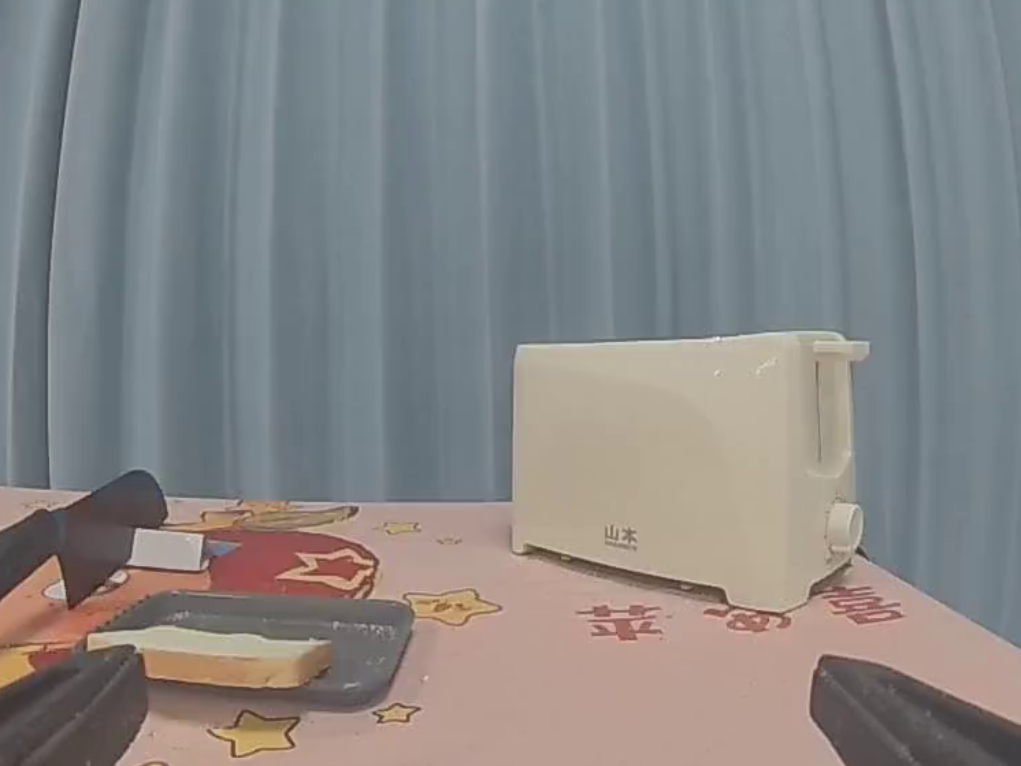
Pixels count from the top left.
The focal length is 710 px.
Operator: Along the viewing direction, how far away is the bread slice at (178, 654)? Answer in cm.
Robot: roughly 25.4 cm
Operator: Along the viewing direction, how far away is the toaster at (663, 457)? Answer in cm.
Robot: roughly 42.5 cm
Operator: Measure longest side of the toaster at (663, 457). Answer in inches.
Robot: roughly 9.2 in
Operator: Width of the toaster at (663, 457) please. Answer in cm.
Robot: roughly 14.8 cm
